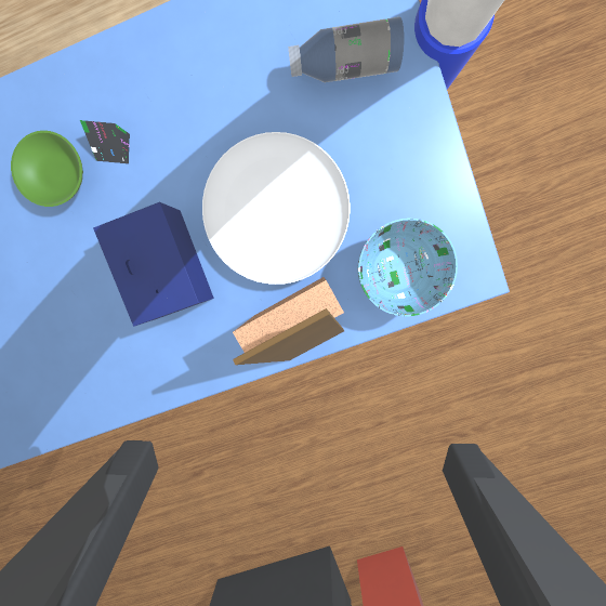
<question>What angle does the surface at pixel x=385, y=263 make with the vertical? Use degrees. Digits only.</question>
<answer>90</answer>
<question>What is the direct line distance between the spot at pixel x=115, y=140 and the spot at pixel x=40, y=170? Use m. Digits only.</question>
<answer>0.122</answer>
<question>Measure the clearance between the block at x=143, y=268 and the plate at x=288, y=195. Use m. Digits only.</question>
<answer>0.030</answer>
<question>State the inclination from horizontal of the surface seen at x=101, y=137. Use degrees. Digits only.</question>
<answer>40</answer>
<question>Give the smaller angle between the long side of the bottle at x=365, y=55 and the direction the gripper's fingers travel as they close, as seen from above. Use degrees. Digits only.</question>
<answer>7</answer>
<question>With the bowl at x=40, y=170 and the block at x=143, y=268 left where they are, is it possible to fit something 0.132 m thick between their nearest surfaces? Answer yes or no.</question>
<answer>No.</answer>
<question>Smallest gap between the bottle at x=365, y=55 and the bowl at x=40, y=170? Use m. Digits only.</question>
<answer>0.291</answer>
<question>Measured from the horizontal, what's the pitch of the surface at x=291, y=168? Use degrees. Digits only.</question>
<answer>0</answer>
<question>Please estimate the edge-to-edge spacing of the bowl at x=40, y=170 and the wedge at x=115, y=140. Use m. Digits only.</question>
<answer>0.017</answer>
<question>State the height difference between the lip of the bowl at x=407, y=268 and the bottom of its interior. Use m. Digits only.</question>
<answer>0.055</answer>
